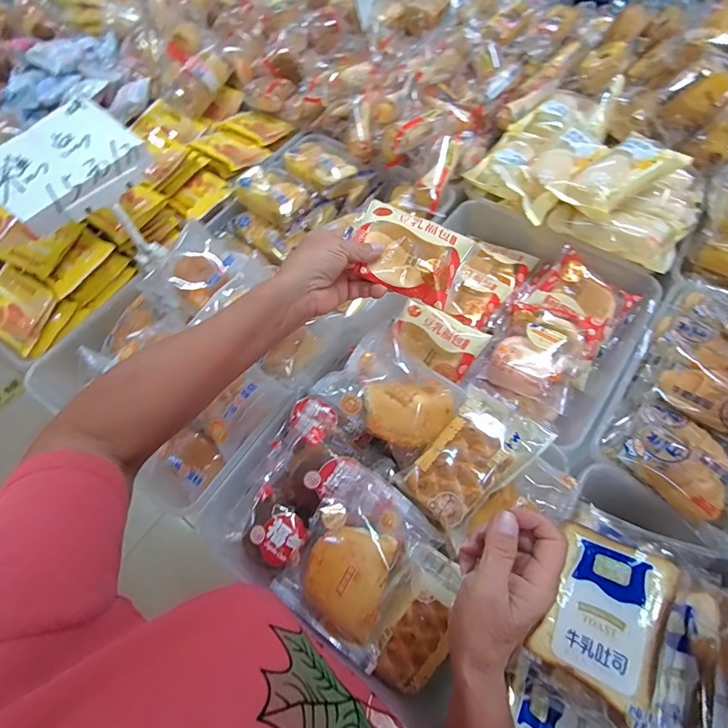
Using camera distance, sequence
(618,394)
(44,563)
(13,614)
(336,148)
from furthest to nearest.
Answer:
(336,148), (618,394), (44,563), (13,614)

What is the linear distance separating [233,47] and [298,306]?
1.792ft

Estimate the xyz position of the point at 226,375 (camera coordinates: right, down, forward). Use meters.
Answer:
(-0.113, 0.009, 0.336)

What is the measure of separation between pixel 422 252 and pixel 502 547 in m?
0.266

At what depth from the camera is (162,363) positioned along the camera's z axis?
304mm

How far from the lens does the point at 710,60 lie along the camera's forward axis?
0.469m

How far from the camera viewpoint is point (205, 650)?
9.15 inches

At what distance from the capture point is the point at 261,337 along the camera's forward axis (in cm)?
34.1

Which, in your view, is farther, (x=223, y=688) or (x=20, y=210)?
(x=20, y=210)

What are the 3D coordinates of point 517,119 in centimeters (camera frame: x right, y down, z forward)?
(22.6, -36.1, 60.3)

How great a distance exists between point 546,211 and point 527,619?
463 millimetres

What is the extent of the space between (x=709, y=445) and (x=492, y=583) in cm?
29.1

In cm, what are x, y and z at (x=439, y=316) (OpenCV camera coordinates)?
(9.3, -5.8, 50.2)

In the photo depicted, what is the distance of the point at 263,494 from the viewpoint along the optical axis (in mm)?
401

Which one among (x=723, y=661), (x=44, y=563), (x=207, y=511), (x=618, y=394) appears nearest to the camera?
(x=44, y=563)

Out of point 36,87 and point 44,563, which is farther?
point 36,87

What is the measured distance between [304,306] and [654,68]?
59.4 cm

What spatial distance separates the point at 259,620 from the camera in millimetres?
282

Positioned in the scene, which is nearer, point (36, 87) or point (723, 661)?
point (723, 661)

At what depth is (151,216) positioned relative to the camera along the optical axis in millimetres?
521

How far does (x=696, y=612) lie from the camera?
0.310m

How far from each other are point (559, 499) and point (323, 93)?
605 millimetres

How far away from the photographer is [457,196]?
591 mm
